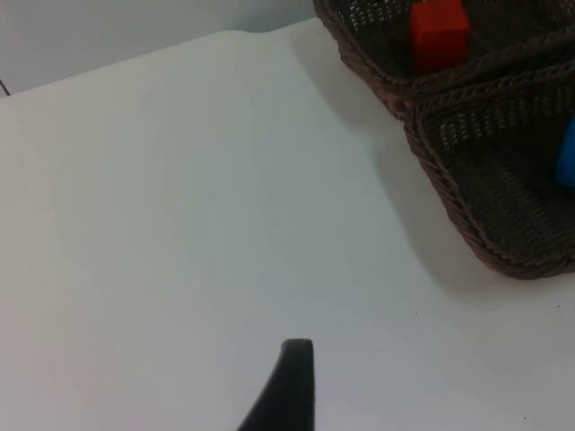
Find the distance between the red cube near (439, 34) and the camera. Measure in centimeters.
I'd estimate 54.3cm.
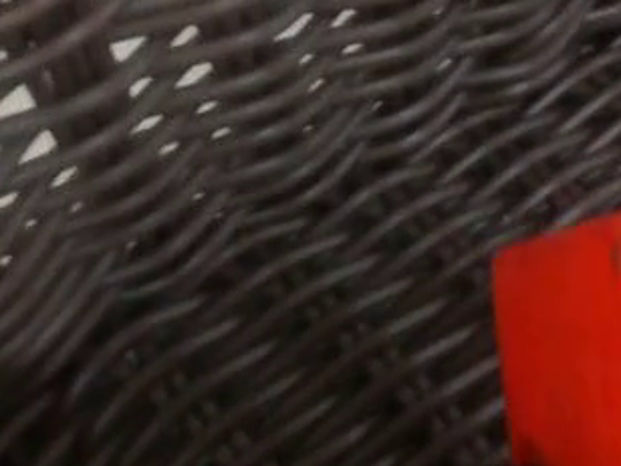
Find the distance between the spot at pixel (549, 279) and the camera. Measure in centimeters.
I'd estimate 10.4cm.
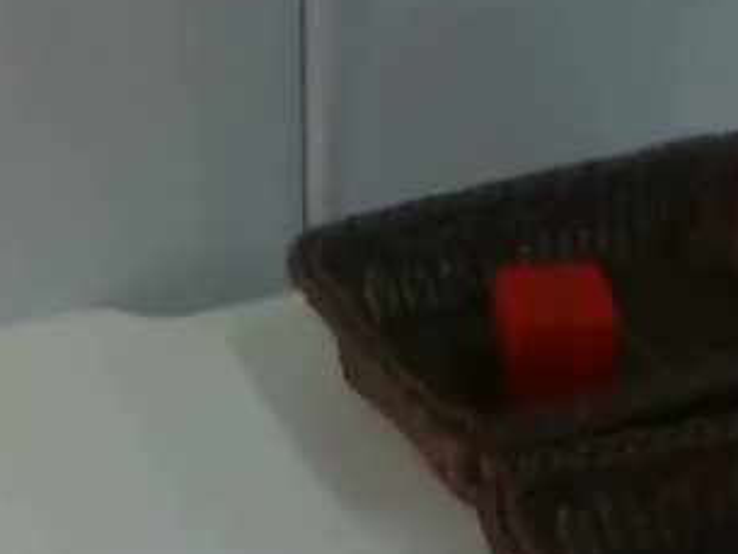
Find the distance between the spot at pixel (85, 182) and the camera. Measure in centimeters.
I'd estimate 77.4cm.
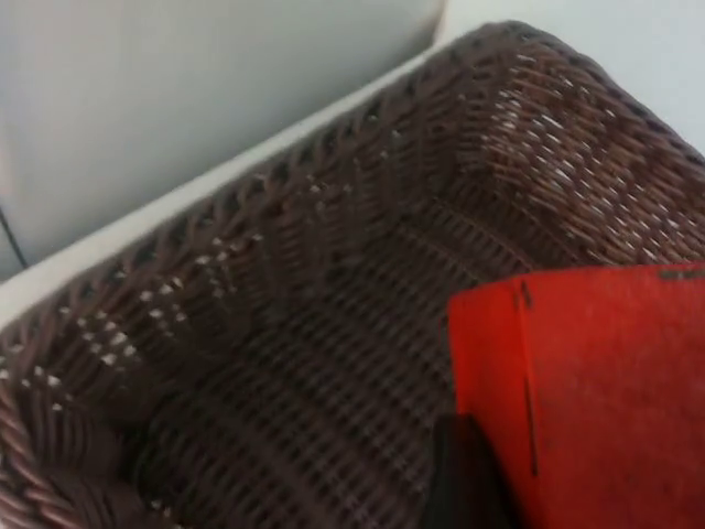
Find the distance between the spot at pixel (71, 304) and the camera. Measure in centimeters.
I'd estimate 21.2cm.
